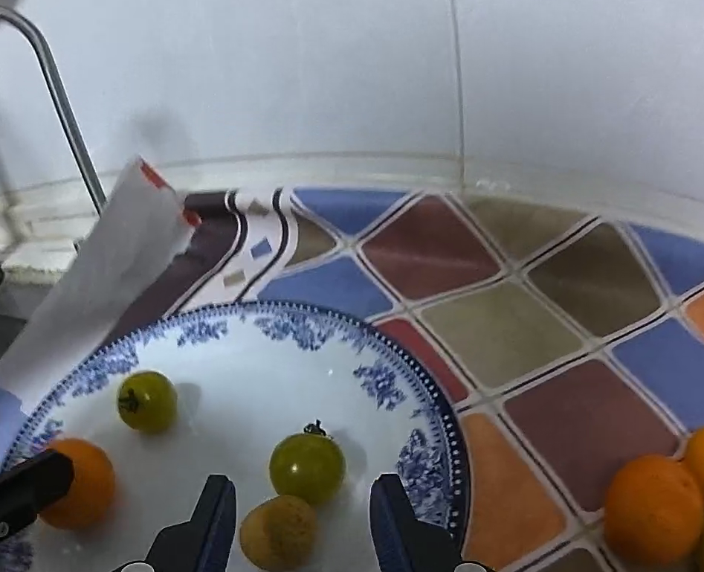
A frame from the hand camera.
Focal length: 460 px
Quick one: pixel (x=254, y=428) or pixel (x=314, y=210), which is farther out from the camera? Pixel (x=314, y=210).
What's the length of the vector from pixel (x=287, y=165) to pixel (x=432, y=223)? [centimetres] Roughly is fine. 12 centimetres.
Now find how far pixel (x=386, y=187) is from pixel (x=314, y=210). [centimetres] Roughly is fine. 5 centimetres.
Does pixel (x=432, y=223) fall at a range of less than 60 centimetres from the camera? Yes.
